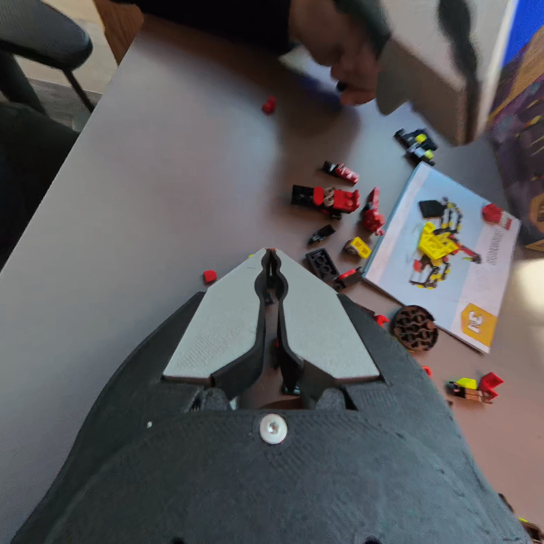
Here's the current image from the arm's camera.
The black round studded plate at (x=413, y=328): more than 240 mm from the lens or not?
no
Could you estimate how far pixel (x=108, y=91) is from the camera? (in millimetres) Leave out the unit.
196
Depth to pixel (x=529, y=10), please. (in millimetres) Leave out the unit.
238
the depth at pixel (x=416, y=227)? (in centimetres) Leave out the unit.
19.1
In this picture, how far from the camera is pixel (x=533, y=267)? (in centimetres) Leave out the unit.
19.8
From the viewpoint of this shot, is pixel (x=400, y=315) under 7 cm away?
no
